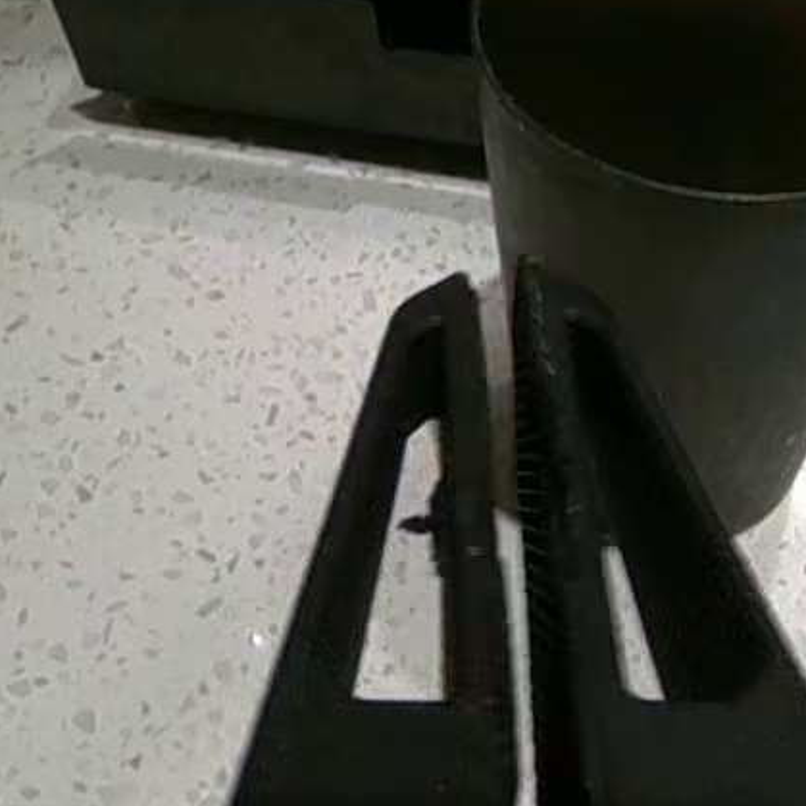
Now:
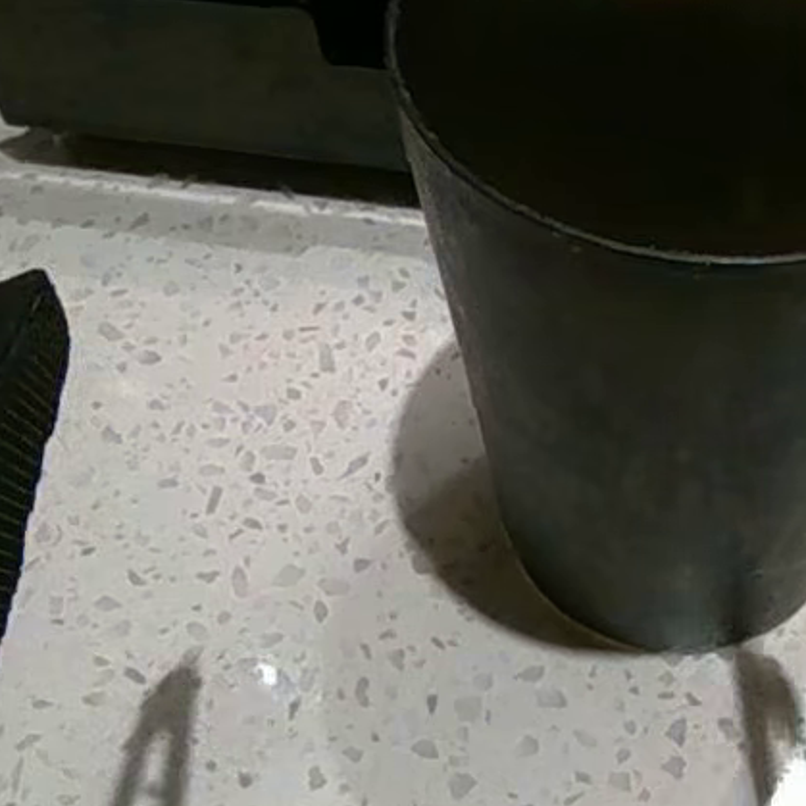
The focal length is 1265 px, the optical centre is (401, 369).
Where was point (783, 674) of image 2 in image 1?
[752, 567]
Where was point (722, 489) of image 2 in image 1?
[712, 391]
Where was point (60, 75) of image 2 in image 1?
[141, 47]
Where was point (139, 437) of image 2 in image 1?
[206, 361]
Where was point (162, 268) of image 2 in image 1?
[223, 218]
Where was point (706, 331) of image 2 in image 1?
[711, 254]
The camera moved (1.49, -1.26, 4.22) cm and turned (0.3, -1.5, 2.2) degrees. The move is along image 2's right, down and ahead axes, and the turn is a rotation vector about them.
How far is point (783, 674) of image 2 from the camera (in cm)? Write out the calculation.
Same point in image 1: (752, 567)
Lens distortion: small
Corrected for the turn = (752, 567) rotated by (-0.3, 1.5, -2.2) degrees = (796, 561)
Parallax in y = 561 - 674 = -113 px
Pixels from centre = 561 - 369 = 192 px
Depth = (focal length × move down - pixels from centre × move ahead) / parallax = (1265 × (-1.26) - 192 × 4.22) / (-113) = (-1593.9 - 810.24) / (-113) = -2404.14 / (-113) = 21.3 cm
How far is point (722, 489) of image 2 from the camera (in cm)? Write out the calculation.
Same point in image 1: (712, 391)
Lens distortion: small
Corrected for the turn = (712, 391) rotated by (-0.3, 1.5, -2.2) degrees = (748, 385)
Parallax in y = 385 - 489 = -104 px
Pixels from centre = 385 - 369 = 16 px
Depth = (focal length × move down - pixels from centre × move ahead) / parallax = (1265 × (-1.26) - 16 × 4.22) / (-104) = (-1593.9 - 67.52) / (-104) = -1661.42 / (-104) = 16.0 cm
